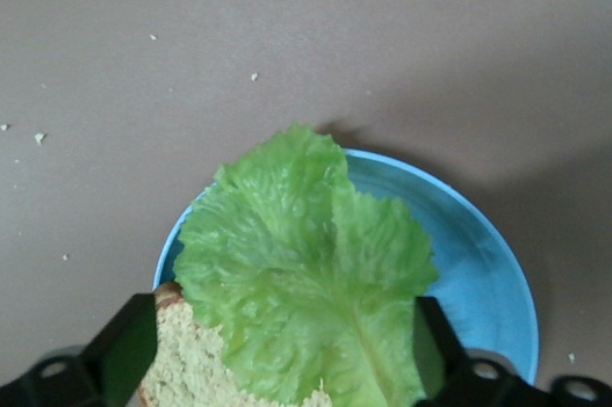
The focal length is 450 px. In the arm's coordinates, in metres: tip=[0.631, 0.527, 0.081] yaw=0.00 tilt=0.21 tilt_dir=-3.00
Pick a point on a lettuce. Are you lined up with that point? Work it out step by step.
Lettuce: at (304, 270)
Going straight down, the gripper lands at: (290, 307)
Gap right in the image ≈ 0.005 m
Gap up in the image ≈ 0.015 m
Image right, in the arm's axes = (cos(yaw), sin(yaw)) = (cos(0.00), sin(0.00)) = (1.000, 0.000)
Image up, in the arm's axes = (-sin(yaw), cos(yaw)) = (0.000, 1.000)
Move = gap right * image right + gap up * image up = 0.005 * (1.000, 0.000) + 0.015 * (0.000, 1.000) = (0.005, 0.015) m
Target = tip + move = (0.631, 0.527) + (0.005, 0.015) = (0.636, 0.542) m
Distance to move = sqrt(0.005^2 + 0.015^2) = 0.016 m
Lined up (within 0.02 m)? 0.016 < 0.02, so yes
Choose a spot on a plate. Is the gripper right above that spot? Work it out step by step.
Plate: at (487, 270)
Going straight down, the gripper lands at: (290, 307)
Gap right in the image ≈ 0.080 m
Gap up in the image ≈ -0.011 m (measured parallel to the ground, though from here the point appears above the landing spot)
Image right, in the arm's axes = (cos(yaw), sin(yaw)) = (cos(0.00), sin(0.00)) = (1.000, 0.000)
Image up, in the arm's axes = (-sin(yaw), cos(yaw)) = (0.000, 1.000)
Move = gap right * image right + gap up * image up = 0.080 * (1.000, 0.000) + (-0.011) * (0.000, 1.000) = (0.080, -0.011) m
Target = tip + move = (0.631, 0.527) + (0.080, -0.011) = (0.711, 0.516) m
Distance to move = sqrt(0.080^2 + (-0.011)^2) = 0.081 m
Lined up (within 0.02 m)? 0.081 >= 0.02, so no
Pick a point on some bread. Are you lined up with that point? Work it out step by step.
Bread: at (207, 375)
Going straight down, the gripper lands at: (290, 307)
Gap right in the image ≈ -0.049 m
Gap up in the image ≈ -0.053 m
Image right, in the arm's axes = (cos(yaw), sin(yaw)) = (cos(0.00), sin(0.00)) = (1.000, 0.000)
Image up, in the arm's axes = (-sin(yaw), cos(yaw)) = (0.000, 1.000)
Move = gap right * image right + gap up * image up = -0.049 * (1.000, 0.000) + (-0.053) * (0.000, 1.000) = (-0.049, -0.053) m
Target = tip + move = (0.631, 0.527) + (-0.049, -0.053) = (0.582, 0.474) m
Distance to move = sqrt((-0.049)^2 + (-0.053)^2) = 0.072 m
Lined up (within 0.02 m)? 0.072 >= 0.02, so no
